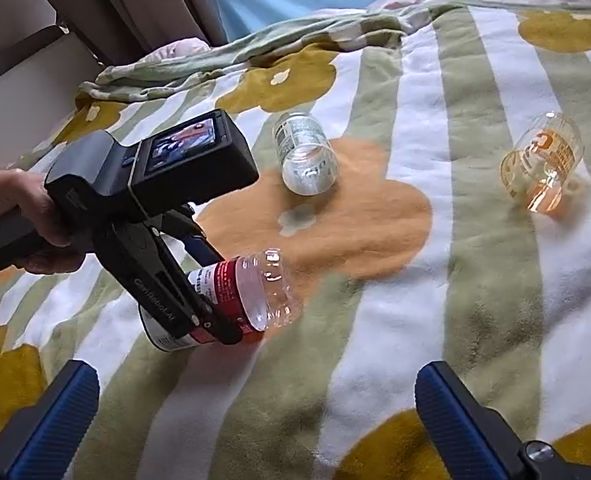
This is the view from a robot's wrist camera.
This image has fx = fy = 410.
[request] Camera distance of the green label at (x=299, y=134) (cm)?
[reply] 43.8 cm from the camera.
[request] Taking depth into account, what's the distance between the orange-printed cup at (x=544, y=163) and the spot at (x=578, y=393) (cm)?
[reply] That's roughly 18.1 cm.
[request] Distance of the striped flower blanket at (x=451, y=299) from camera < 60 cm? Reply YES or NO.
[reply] YES
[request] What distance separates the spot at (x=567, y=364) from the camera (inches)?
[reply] Roughly 8.2 in.
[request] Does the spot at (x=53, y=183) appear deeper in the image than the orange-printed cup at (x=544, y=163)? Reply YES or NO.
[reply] NO
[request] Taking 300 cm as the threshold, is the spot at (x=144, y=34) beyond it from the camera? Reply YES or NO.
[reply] NO
